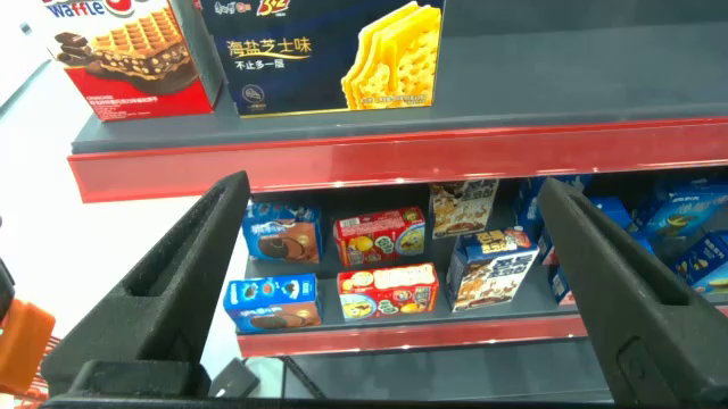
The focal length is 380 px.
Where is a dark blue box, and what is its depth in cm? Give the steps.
Position in the image: (330, 57)
Edges: (221, 57), (437, 57)
Size in the image = 437 - 221 = 216 px
True size ~ 15.6 cm
Depth = focal length * true size / size in the image = 380 * 15.6 / 216 = 27.4 cm
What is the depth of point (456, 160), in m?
0.304
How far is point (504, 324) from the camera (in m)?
0.612
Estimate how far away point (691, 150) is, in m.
0.310
